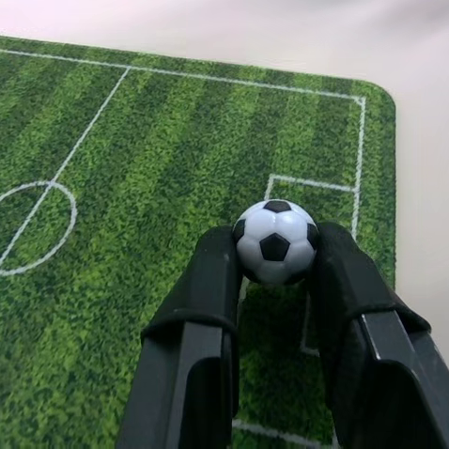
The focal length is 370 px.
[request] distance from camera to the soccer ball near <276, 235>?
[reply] The distance between the lens and the soccer ball near <276, 235> is 8.5 centimeters.
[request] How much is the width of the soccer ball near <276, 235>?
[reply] Side to side, the width of the soccer ball near <276, 235> is about 1.9 centimeters.
